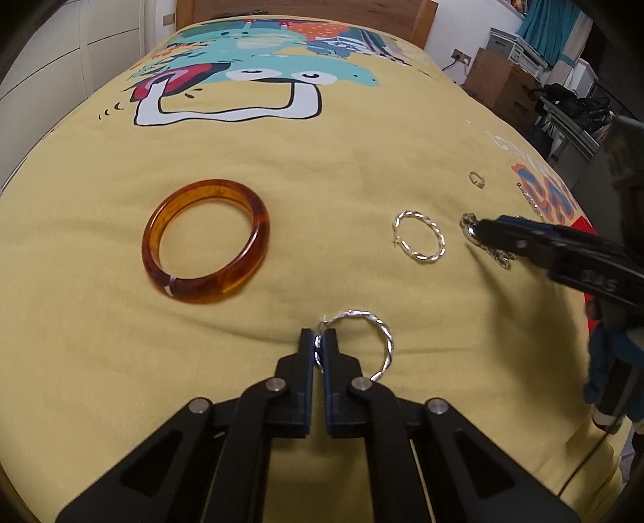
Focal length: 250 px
Check whether the distance from the camera to pixel <279, 297> exceeds 90 mm. Answer: Yes.
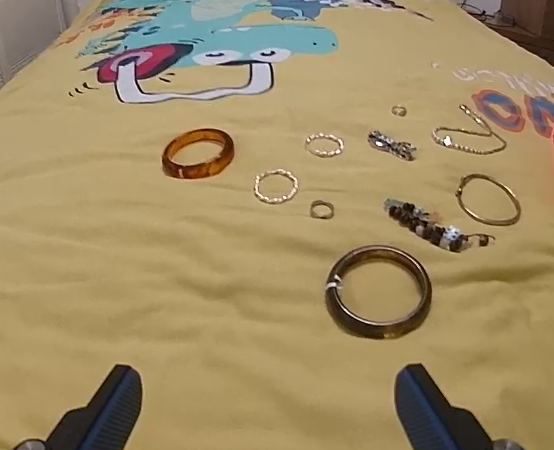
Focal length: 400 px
Check whether the distance from the camera to pixel <226, 347> exceeds 500 mm. Answer: No.
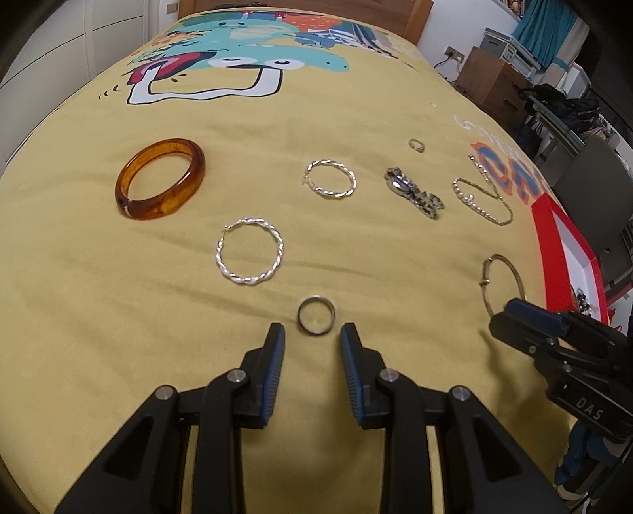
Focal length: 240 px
Check whether the distance from the camera to pixel <376, 432> exceeds 40 mm. Answer: Yes.
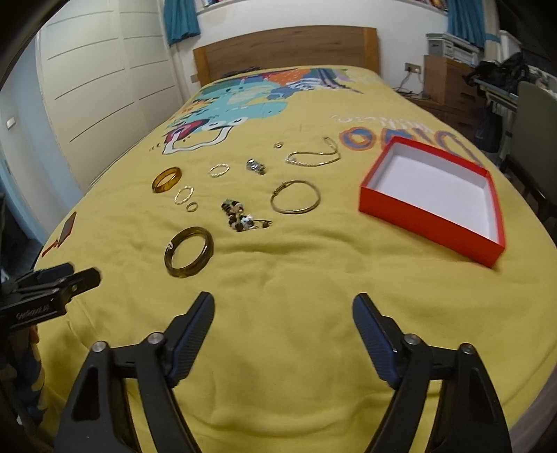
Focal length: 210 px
Check whether the distance from the camera to pixel <181, 103> exceeds 1000 mm. Answer: Yes.
